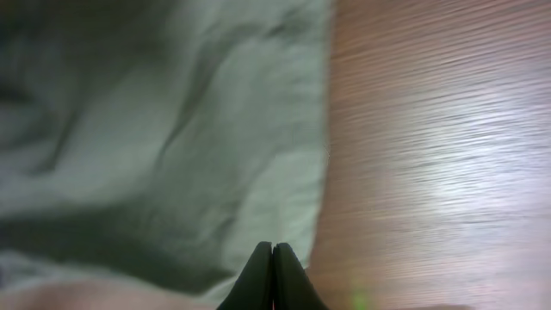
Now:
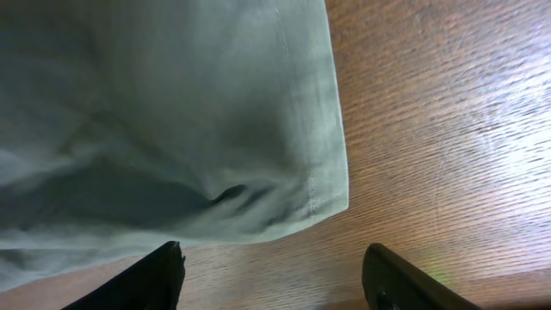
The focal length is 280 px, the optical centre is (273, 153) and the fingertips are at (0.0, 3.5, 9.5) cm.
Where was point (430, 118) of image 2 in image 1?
[376, 219]
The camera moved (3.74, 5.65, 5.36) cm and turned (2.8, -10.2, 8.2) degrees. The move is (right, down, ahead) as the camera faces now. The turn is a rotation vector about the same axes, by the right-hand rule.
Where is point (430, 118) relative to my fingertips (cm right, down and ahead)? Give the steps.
In image 1: (376, 219)
Lens distortion: small
Without the rotation = (376, 219) rotated by (-2.8, 10.2, -8.2) degrees = (450, 220)
Disparity in y = 220 − 118 = 102 px
Pixels from centre = 220 − 153 = 67 px
Depth = (focal length × move down − pixels from centre × move ahead) ÷ disparity = (280 × 5.65 − 67 × 5.36) ÷ 102 = (1582 − 359.12) ÷ 102 = 1222.88 ÷ 102 = 12.0 cm
Right of the camera = (x − centre x) × depth ÷ focal length = (430 − 273) × 12.0 ÷ 280 = 6.7 cm
Down from the camera = (y − centre y) × depth ÷ focal length = (118 − 153) × 12.0 ÷ 280 = -1.5 cm
From the fingertips = (right, down, depth) − fingertips = (6.7, -1.5, 12.0) − (0.0, 3.5, 9.5) = (6.7, -5.0, 2.5) cm
Would closing now pinch that exact spot? no
